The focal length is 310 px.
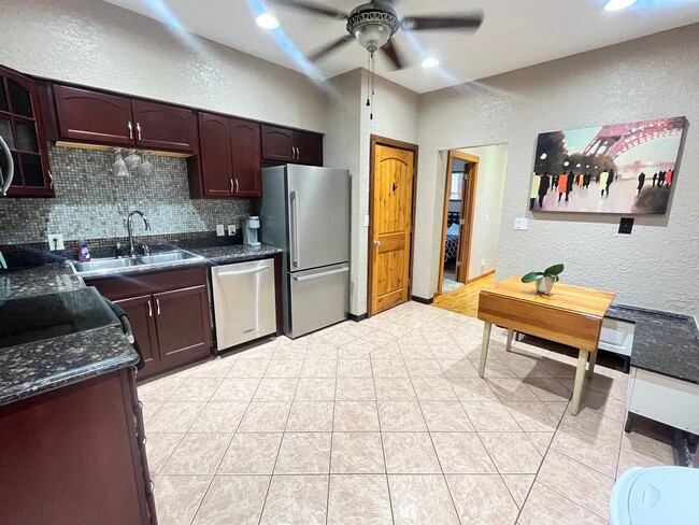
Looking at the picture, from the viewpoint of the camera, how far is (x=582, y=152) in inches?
109

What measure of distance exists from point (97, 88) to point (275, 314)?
7.17 feet

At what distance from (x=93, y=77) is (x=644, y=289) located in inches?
177

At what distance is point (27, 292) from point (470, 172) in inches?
194

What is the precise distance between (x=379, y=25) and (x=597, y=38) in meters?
1.93

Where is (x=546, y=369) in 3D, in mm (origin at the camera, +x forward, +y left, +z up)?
(2623, -1649, -894)

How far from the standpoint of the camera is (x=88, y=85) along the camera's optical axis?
212 centimetres

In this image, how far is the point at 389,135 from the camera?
354cm

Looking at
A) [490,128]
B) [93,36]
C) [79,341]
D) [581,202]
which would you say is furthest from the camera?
[490,128]

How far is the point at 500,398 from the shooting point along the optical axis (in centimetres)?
222

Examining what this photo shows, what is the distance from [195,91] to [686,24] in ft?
12.3

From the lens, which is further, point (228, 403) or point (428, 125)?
point (428, 125)

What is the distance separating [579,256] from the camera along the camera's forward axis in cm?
293

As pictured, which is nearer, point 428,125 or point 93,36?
point 93,36

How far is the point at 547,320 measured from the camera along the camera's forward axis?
203 cm

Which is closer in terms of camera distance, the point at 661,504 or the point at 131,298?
the point at 661,504

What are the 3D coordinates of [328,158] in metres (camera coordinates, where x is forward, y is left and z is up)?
(3.58, 0.24, 1.18)

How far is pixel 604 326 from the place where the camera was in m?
2.66

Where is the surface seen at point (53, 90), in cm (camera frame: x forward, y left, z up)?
(202, 191, 111)

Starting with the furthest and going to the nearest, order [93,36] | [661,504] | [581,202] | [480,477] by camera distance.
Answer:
1. [581,202]
2. [93,36]
3. [480,477]
4. [661,504]

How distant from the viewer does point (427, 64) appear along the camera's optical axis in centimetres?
296

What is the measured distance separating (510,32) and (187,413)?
3.62 meters

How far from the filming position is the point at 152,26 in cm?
233
